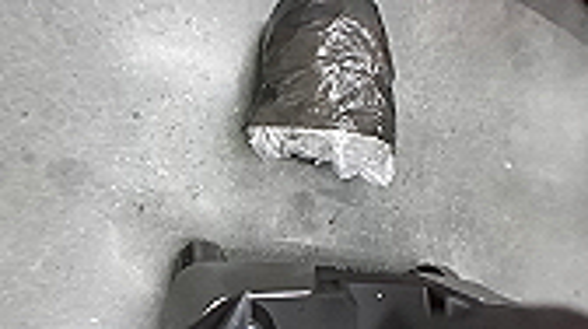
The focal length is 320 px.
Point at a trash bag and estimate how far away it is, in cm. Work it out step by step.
Pixel: (320, 120)
Edge pixels: (257, 92), (390, 92)
Size in pixels = 390 - 257 = 133 px
Real size ≈ 24.5 cm
Distance = focal length × real size / size in pixels = 320 × 24.5 / 133 = 58.9 cm
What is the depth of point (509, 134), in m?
1.092
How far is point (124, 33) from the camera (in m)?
0.621
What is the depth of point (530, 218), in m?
1.109
